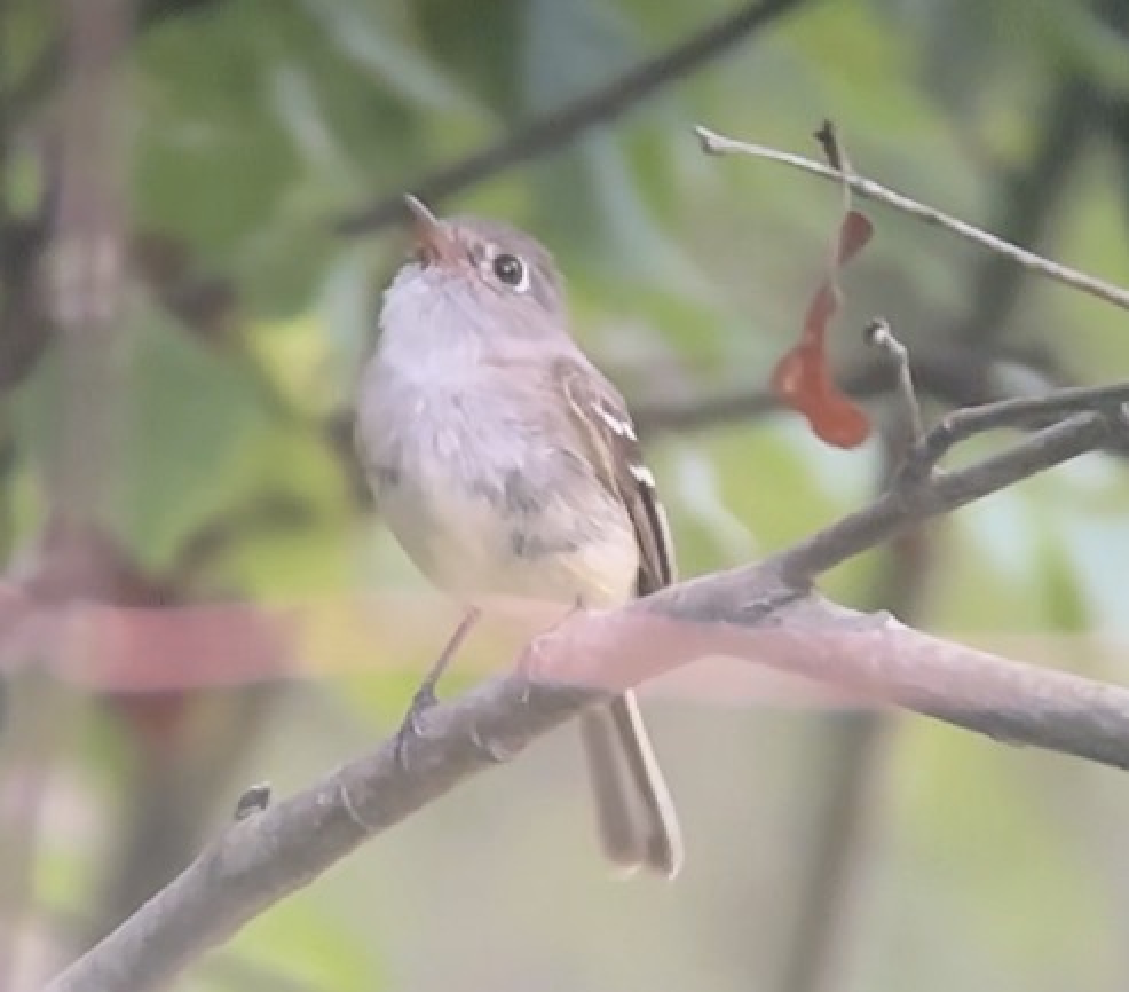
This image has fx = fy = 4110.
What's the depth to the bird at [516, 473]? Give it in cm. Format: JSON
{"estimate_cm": 66.4}
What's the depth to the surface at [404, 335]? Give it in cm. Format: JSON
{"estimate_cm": 69.9}
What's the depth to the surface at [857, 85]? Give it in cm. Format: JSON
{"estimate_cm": 72.3}
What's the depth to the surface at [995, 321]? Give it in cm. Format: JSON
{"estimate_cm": 79.8}
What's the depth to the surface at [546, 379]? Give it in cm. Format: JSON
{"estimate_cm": 68.9}
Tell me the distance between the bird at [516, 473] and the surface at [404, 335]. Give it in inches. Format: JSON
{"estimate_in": 1.8}
